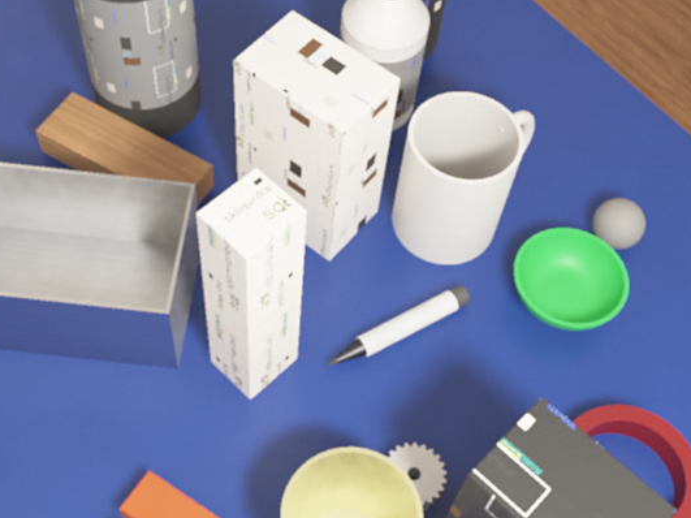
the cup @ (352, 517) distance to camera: 26.9 inches
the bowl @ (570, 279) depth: 31.2 inches
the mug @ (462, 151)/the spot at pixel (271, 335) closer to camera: the spot at pixel (271, 335)
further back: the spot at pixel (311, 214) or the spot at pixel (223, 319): the spot at pixel (311, 214)
